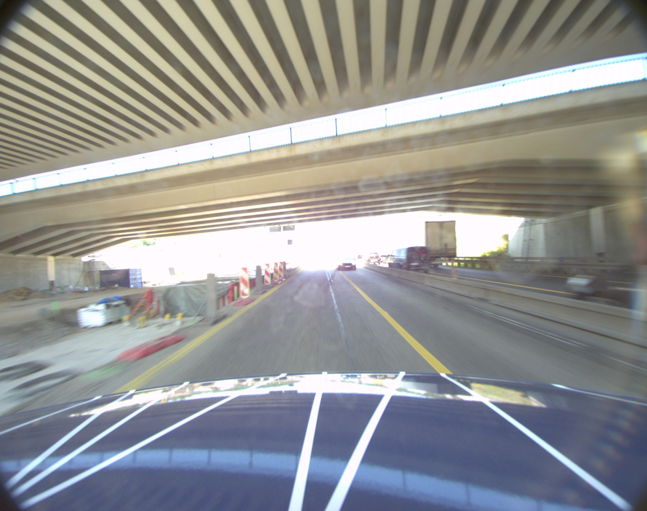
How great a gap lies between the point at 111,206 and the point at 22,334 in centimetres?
1140

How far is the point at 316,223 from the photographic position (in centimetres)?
2163

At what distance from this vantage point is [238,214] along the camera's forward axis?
58.2 ft

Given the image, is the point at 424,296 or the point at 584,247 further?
the point at 584,247

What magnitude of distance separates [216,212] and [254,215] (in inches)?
103

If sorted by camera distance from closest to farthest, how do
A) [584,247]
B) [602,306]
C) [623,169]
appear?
1. [602,306]
2. [623,169]
3. [584,247]

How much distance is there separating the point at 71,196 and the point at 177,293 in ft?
40.2

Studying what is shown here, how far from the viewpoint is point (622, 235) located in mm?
13200

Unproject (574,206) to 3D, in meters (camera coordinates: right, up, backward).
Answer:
(16.95, 3.28, -15.40)

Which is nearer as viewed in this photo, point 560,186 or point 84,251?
point 560,186

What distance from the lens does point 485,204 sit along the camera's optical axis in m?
16.7

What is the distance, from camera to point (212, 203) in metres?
13.9

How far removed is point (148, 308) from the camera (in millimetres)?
10182

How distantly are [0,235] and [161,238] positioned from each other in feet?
35.2

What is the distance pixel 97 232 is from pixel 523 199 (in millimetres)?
33679

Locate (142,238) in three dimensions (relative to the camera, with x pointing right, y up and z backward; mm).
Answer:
(-20481, 1874, -26186)

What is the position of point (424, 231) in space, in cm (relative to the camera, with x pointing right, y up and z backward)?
(833, 200, -1889)

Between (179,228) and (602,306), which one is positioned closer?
(602,306)

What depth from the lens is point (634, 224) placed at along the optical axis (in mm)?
12701

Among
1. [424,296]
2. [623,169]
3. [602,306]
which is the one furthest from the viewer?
[623,169]

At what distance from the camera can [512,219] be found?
845 inches

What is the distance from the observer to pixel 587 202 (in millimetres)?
13961

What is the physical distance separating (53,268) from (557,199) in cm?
4676
